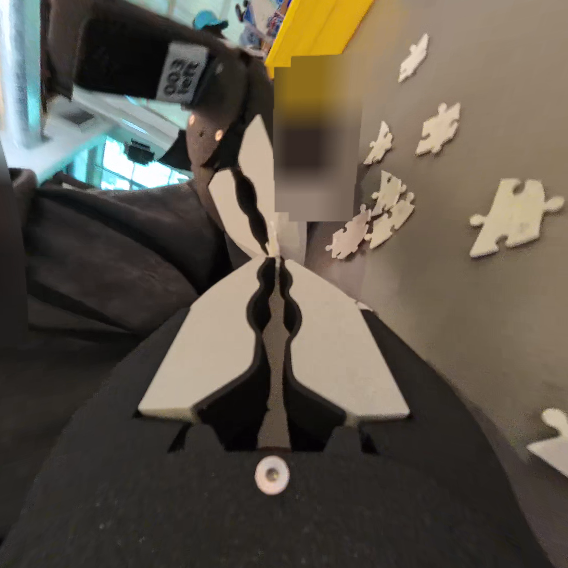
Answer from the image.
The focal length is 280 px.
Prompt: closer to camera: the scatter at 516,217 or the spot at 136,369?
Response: The spot at 136,369.

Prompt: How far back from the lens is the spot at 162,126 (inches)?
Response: 176.3 inches.

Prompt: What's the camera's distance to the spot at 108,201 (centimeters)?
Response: 34.4 centimeters.

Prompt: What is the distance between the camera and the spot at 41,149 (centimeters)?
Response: 319.6 centimeters.

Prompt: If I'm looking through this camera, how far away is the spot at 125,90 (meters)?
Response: 0.160 meters.

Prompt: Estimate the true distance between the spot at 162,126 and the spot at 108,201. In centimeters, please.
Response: 513.9 centimeters.

